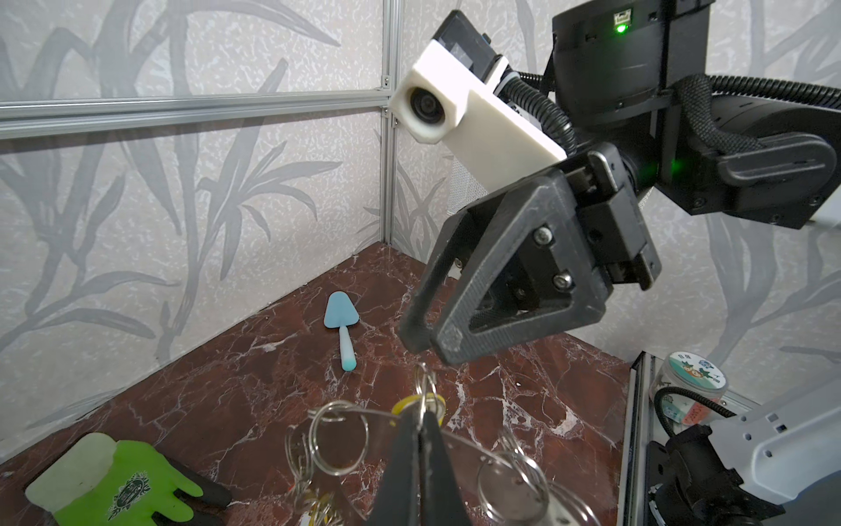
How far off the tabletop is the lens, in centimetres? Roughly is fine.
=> 47 cm.
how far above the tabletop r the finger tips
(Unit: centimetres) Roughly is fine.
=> 38 cm.
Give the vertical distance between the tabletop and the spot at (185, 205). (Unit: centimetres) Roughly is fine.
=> 24 cm.
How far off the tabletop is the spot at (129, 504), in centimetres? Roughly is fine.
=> 2 cm.
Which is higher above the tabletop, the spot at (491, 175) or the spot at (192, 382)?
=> The spot at (491, 175).
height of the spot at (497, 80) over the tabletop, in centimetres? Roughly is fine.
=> 47 cm.
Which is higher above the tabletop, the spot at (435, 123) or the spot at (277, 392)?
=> The spot at (435, 123).
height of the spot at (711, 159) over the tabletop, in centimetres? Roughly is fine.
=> 44 cm.
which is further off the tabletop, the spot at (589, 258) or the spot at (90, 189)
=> The spot at (589, 258).
